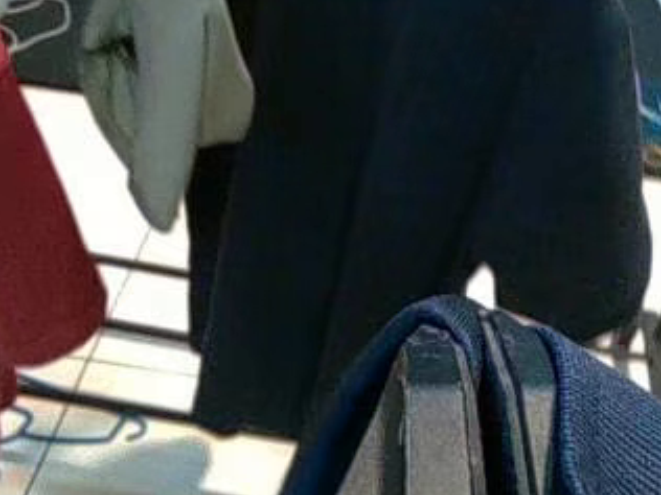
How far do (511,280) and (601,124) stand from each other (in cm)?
10.7

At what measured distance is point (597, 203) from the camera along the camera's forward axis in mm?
436

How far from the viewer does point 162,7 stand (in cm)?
46.8

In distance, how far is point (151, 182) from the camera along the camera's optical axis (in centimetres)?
53.8

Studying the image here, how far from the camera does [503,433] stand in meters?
0.078

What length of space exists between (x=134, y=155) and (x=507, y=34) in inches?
9.86

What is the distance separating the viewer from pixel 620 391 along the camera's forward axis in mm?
85

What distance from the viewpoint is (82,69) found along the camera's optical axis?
1.929ft

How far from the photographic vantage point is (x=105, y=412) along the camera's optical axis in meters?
1.024

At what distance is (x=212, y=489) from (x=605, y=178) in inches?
26.21

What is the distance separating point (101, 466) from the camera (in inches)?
38.41

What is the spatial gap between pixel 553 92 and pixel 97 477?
74.3cm

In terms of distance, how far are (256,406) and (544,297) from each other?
29.8cm

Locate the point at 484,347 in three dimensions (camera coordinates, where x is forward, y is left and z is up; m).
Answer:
(0.090, -0.016, -0.011)

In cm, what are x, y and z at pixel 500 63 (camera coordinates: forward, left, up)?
(42.4, -8.7, 9.3)

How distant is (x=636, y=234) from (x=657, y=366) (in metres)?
0.573

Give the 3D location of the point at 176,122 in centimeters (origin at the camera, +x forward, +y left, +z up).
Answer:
(50.8, 9.1, 7.5)

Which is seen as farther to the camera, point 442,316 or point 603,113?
point 603,113

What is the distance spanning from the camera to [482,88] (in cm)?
43.5
